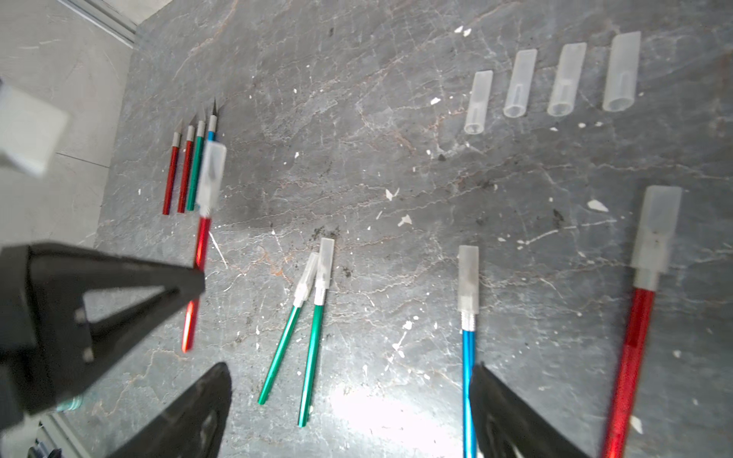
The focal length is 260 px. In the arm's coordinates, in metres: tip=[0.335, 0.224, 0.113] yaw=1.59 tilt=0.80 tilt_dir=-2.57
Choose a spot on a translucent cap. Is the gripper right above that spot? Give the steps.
Translucent cap: pixel (467, 252)
Where the gripper would land: (421, 332)
Offset right in the image ≈ 0.034 m
Offset up in the image ≈ 0.051 m
Image right, in the arm's axes = (cos(yaw), sin(yaw)) = (cos(1.59), sin(1.59)) = (-0.019, 1.000)
Image up, in the arm's axes = (-sin(yaw), cos(yaw)) = (-1.000, -0.019)
Move = offset right × image right + offset up × image up = 0.034 × (-0.019, 1.000) + 0.051 × (-1.000, -0.019) = (-0.052, 0.033) m
Goal = tip + move = (0.335, 0.224) + (-0.052, 0.033) = (0.283, 0.257) m
Length of the move = √((-0.052)² + 0.033²) = 0.062 m
Lined up (within 0.02 m)? 0.062 ≥ 0.02, so no
